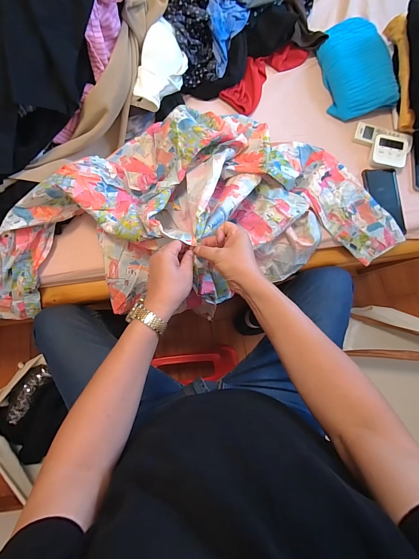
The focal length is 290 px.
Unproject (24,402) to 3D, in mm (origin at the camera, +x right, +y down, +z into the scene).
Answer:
(-611, 388, 939)

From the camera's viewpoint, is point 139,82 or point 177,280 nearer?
point 177,280

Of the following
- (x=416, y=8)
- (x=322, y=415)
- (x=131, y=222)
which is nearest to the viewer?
(x=322, y=415)

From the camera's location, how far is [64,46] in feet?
1.480

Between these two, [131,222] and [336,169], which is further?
[336,169]

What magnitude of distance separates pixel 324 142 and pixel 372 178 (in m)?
0.146

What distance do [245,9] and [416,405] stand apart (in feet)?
4.315

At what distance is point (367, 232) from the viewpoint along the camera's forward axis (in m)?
0.673

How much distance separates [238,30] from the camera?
0.678 metres

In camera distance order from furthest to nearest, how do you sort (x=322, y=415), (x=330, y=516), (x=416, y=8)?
1. (x=416, y=8)
2. (x=322, y=415)
3. (x=330, y=516)

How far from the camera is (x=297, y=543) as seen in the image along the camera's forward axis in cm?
25.4

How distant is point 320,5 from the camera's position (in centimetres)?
77.8

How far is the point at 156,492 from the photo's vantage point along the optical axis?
1.010ft

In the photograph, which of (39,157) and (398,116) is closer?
(39,157)

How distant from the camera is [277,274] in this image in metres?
0.718

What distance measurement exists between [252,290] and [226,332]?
705mm

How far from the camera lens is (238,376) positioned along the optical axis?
63.8 cm

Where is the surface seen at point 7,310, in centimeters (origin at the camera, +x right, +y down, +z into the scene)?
(-47.8, 6.7, 64.6)

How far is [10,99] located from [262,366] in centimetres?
70.2

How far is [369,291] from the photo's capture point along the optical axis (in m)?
1.213

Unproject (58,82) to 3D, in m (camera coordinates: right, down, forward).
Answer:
(-0.291, -0.382, 0.480)

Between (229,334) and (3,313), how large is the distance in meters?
0.750

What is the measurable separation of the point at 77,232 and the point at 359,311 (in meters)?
1.028
